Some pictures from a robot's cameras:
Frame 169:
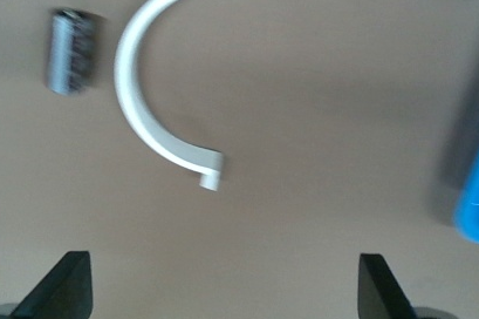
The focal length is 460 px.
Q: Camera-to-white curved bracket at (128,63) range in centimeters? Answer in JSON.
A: {"estimate_cm": 35.5}
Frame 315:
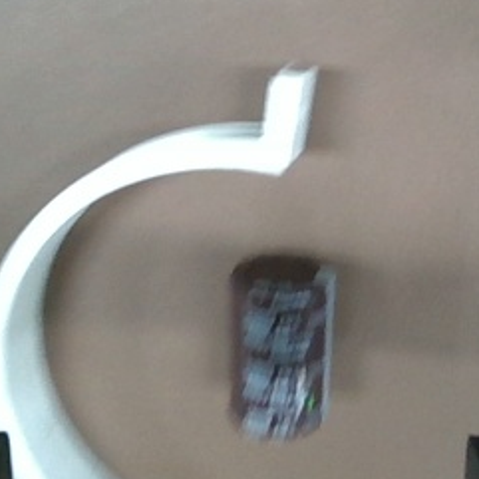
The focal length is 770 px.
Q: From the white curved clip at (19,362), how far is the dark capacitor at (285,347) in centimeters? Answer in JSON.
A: {"estimate_cm": 9.0}
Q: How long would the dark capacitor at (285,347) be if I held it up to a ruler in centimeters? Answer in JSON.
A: {"estimate_cm": 5.5}
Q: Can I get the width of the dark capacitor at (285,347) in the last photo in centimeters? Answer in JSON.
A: {"estimate_cm": 3.1}
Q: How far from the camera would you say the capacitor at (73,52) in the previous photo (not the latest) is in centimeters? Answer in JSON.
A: {"estimate_cm": 34.3}
